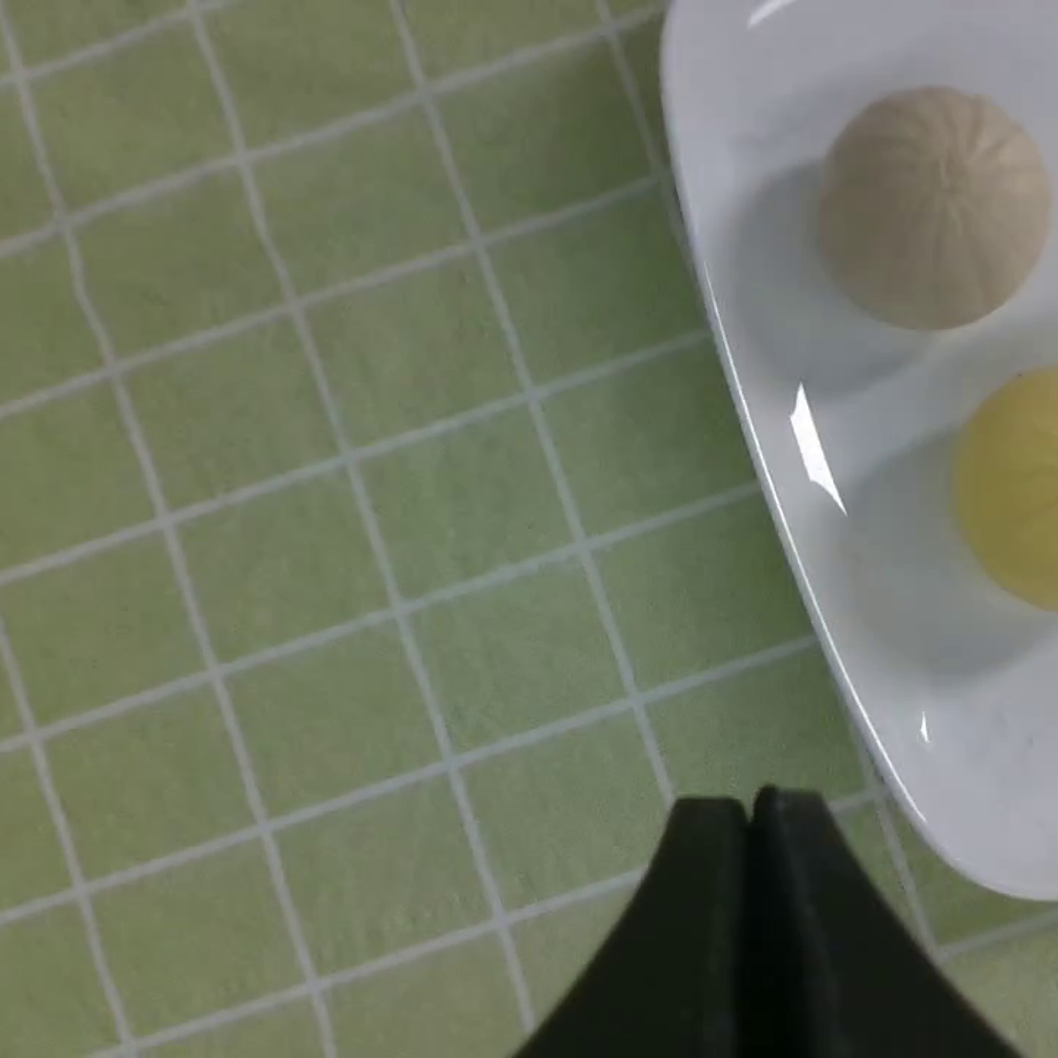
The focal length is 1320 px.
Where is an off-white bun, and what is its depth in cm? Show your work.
Position in the image: (938, 193)
Opposite edges: (934, 87), (934, 329)
Size in the image = 329 − 87 = 242 px
True size ≈ 5.1 cm
Depth = focal length × true size ÷ size in the image = 1320 × 5.1 ÷ 242 = 27.8 cm
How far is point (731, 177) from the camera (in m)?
0.313
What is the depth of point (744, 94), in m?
0.312
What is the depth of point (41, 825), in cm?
33.5
